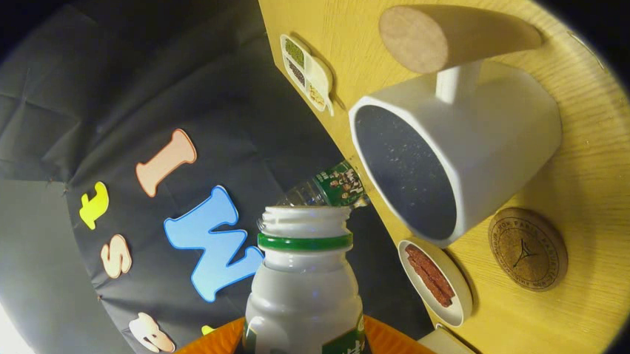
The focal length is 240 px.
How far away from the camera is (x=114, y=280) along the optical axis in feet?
2.360

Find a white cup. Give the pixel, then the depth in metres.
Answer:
(455, 154), 0.057 metres

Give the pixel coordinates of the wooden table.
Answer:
[597, 188]

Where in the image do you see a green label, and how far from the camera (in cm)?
(330, 189), 29.6 cm

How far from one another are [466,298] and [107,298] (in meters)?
1.366

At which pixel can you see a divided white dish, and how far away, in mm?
(307,74), 384 mm

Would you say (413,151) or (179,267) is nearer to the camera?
(413,151)

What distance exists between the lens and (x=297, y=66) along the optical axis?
0.400 meters

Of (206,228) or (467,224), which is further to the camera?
(206,228)

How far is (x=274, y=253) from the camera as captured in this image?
0.091m

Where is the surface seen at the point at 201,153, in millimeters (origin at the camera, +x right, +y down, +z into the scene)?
(-404, -112, 812)

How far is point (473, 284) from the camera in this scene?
0.224 meters

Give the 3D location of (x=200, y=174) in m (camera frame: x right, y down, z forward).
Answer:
(-0.397, -0.022, 0.791)

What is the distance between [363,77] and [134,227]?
1.001 metres

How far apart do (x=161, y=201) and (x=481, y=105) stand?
37.93 inches

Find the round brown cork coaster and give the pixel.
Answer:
(527, 249)

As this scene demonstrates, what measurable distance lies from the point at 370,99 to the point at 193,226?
2.696ft

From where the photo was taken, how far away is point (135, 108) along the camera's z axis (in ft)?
2.639

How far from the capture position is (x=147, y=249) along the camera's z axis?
739 mm

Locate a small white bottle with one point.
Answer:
(303,328)

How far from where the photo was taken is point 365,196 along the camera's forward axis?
308mm

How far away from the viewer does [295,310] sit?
0.258 feet
